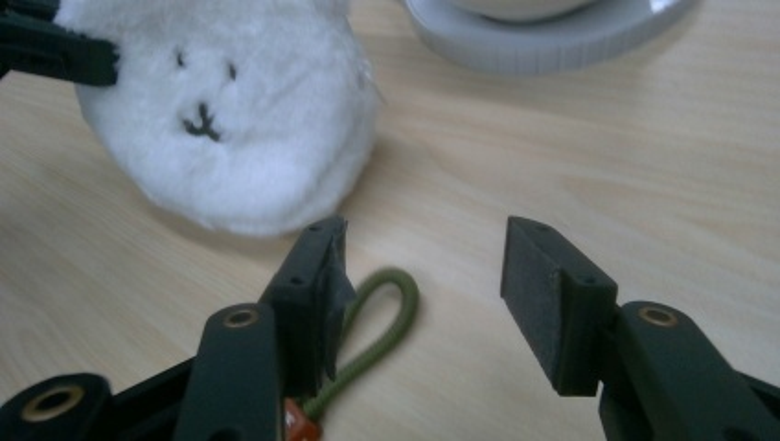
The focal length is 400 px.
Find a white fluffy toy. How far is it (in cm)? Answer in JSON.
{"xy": [230, 122], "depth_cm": 17.4}
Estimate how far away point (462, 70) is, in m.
0.22
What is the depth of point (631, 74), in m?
0.19
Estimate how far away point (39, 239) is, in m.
0.25
